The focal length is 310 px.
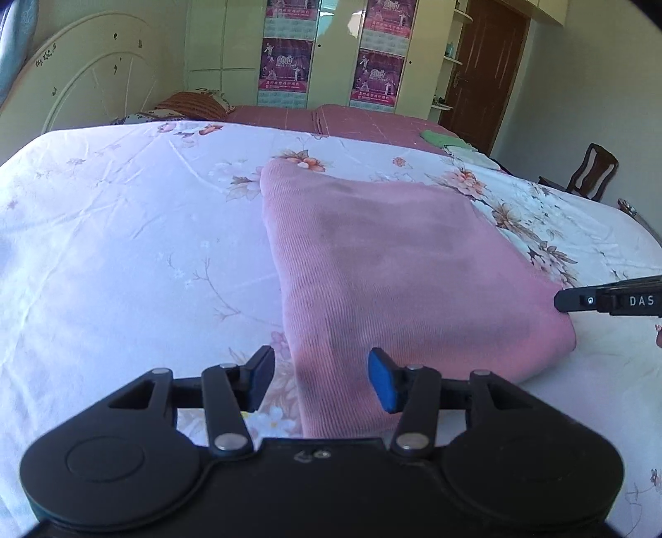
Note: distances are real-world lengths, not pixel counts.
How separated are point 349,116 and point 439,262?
161.6cm

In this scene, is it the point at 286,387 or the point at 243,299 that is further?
the point at 243,299

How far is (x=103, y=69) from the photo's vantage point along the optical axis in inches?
29.39

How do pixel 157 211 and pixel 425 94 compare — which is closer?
pixel 157 211

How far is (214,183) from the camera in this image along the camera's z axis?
33.6cm

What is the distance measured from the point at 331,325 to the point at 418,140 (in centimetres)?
154.1

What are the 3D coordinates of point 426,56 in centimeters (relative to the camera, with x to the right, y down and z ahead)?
(83.2, -181.4, 190.5)

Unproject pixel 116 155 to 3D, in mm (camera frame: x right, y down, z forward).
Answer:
(-298, -183, 346)

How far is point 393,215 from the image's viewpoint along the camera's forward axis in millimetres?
280

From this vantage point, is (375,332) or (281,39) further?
(281,39)

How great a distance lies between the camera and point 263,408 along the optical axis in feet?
0.546

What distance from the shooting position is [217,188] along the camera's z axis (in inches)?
12.92

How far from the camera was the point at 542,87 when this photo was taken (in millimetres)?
2087

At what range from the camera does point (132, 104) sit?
1.070 meters

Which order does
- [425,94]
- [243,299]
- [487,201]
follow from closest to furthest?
[243,299] → [487,201] → [425,94]

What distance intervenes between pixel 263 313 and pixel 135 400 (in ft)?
0.458

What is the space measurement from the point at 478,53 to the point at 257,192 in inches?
129.55

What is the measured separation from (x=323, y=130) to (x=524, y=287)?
1345 mm

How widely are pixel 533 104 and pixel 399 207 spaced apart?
11.240ft

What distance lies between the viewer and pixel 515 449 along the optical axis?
0.050 m

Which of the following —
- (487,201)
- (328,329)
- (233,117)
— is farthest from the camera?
(233,117)

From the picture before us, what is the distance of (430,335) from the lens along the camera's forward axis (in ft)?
0.613

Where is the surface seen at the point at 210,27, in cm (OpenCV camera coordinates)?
(-82.1, -185.2, 156.9)
